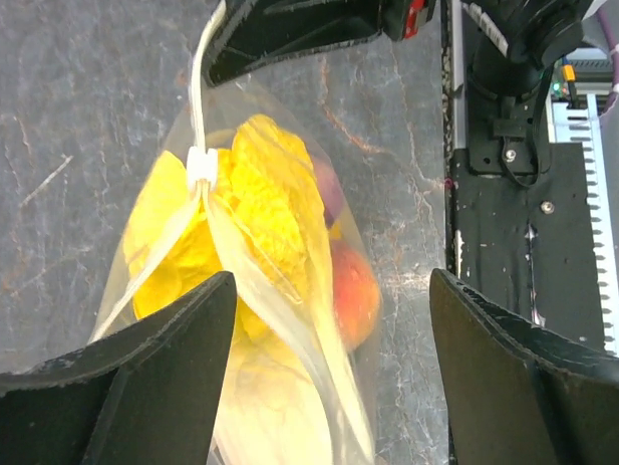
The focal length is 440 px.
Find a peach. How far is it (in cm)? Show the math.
Location: (354, 290)
Edge pixels: (354, 249), (359, 343)
Apparent span = sqrt((359 - 354)^2 + (343 - 249)^2) = 94 px
Real span: about 7.9 cm
Distance = focal length * real span / apparent span = 440 * 7.9 / 94 = 37.0 cm
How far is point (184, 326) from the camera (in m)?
0.097
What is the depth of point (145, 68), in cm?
45.5
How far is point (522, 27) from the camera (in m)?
0.282
